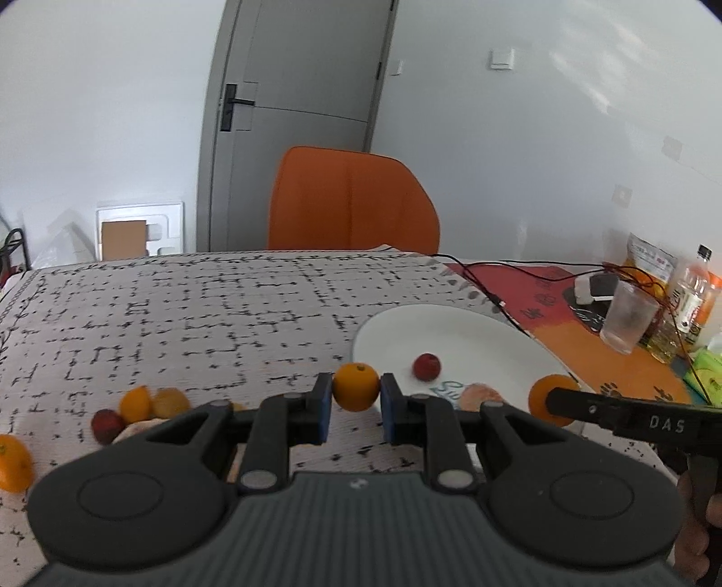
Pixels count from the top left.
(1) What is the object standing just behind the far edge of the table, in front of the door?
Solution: An orange chair
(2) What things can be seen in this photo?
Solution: There are several fruits, a plate, a patterned table covering, a chair, a door, a cup, a bottle, cables and black grippers.
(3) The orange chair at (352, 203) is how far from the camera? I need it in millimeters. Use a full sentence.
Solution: From where the picture was taken, the orange chair at (352, 203) is about 826 millimeters away.
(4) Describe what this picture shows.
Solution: A black gripper reaches over a table with fruit scattered on it and on a plate, while another gripper comes in from the right and a chair and door stand behind.
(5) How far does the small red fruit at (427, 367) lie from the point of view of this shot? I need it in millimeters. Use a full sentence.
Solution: The small red fruit at (427, 367) is at a depth of 281 millimeters.
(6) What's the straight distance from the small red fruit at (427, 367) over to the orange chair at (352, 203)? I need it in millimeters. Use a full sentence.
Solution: The real-world distance between the small red fruit at (427, 367) and the orange chair at (352, 203) is approximately 628 millimeters.
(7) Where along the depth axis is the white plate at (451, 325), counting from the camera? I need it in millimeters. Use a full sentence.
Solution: The white plate at (451, 325) sits 337 millimeters from the camera.
